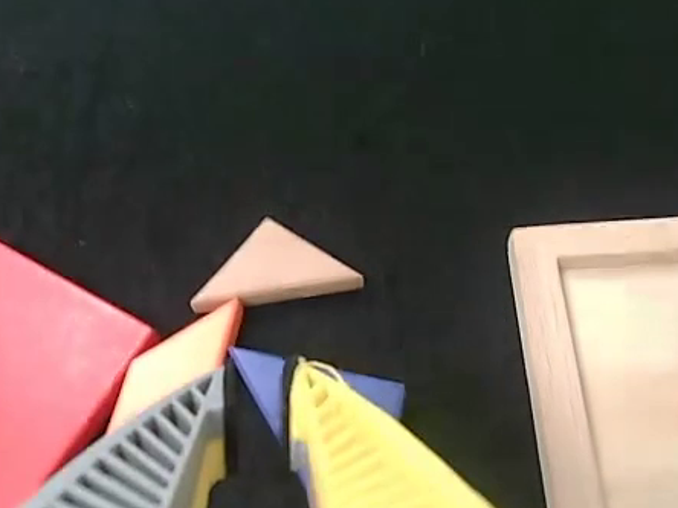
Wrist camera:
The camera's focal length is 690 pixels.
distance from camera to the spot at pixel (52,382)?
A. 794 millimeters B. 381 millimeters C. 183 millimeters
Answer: C
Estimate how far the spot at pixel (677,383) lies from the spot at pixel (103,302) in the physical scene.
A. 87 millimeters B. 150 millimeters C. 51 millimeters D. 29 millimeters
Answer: B
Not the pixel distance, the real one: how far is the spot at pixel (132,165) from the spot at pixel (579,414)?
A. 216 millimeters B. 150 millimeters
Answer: B
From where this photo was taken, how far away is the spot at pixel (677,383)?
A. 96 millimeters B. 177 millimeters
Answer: B
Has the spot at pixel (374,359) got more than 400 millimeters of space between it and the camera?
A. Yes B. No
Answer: B
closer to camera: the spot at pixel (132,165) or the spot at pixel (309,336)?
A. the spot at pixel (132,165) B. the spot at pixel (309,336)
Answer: B
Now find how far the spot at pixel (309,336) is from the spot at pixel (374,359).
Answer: 19 millimeters
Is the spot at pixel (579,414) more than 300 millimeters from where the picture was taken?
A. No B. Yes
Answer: A
